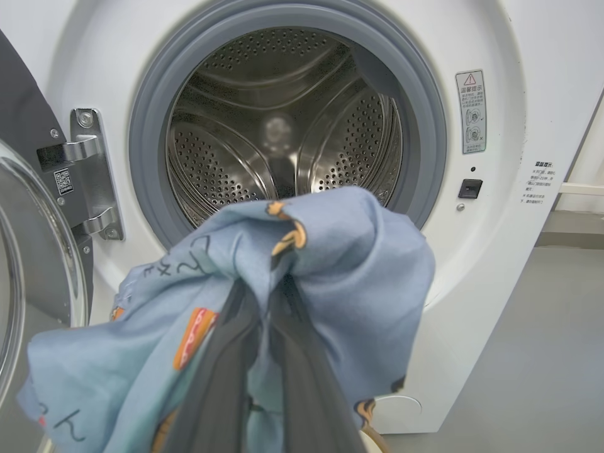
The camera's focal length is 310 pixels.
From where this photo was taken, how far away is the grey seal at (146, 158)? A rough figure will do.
The grey seal at (146, 158) is at a depth of 12 inches.
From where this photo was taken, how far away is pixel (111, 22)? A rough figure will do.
Pixel (111, 22) is at a depth of 10 inches.
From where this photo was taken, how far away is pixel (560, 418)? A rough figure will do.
Pixel (560, 418) is at a depth of 24 inches.
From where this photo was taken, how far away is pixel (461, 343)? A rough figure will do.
Pixel (461, 343) is at a depth of 18 inches.
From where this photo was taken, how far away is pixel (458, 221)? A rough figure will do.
Pixel (458, 221) is at a depth of 15 inches.
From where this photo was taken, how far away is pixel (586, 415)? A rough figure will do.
Pixel (586, 415) is at a depth of 25 inches.
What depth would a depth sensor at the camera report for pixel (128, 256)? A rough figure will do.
From the look of it, pixel (128, 256) is 14 inches from the camera.
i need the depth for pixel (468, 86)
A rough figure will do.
The camera is separated from pixel (468, 86) by 12 inches.
